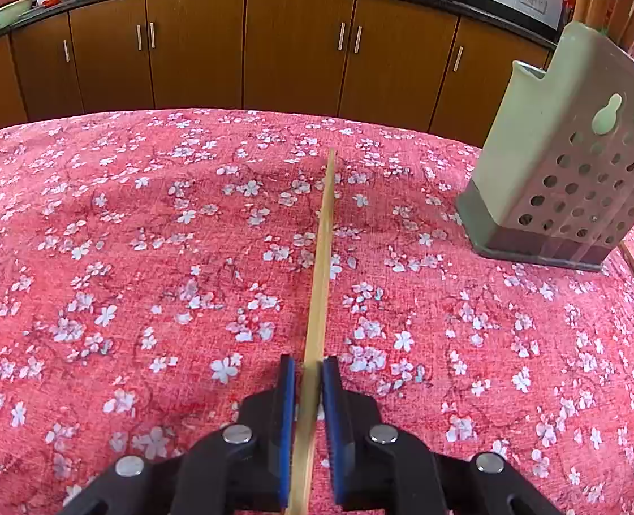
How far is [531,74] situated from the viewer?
13.4 centimetres

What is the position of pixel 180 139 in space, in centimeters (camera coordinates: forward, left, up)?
(23.5, 10.0, 9.0)

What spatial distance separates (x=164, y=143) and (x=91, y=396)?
0.617ft

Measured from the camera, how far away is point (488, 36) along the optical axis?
1.01 metres

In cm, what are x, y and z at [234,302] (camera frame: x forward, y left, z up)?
(14.6, 3.6, -1.9)

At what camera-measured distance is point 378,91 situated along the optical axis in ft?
4.07

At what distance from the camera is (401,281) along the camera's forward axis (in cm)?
16.7

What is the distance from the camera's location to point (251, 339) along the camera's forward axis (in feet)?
0.44

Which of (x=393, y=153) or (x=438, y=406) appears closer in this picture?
(x=438, y=406)

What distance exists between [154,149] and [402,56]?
3.966 ft

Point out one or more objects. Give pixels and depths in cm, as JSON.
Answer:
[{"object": "light wooden chopstick", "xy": [322, 243], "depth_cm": 16.6}, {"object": "grey perforated utensil holder", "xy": [573, 176], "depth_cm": 14.6}, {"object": "red floral tablecloth", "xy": [81, 282], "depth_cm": 14.0}]

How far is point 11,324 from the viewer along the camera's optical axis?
11.6cm

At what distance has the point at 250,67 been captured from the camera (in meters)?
1.17

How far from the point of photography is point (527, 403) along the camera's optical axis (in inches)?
4.94

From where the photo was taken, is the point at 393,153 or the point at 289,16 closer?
the point at 393,153

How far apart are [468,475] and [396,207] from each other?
6.54 inches

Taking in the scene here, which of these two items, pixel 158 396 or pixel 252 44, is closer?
pixel 158 396

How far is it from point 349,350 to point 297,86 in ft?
4.29
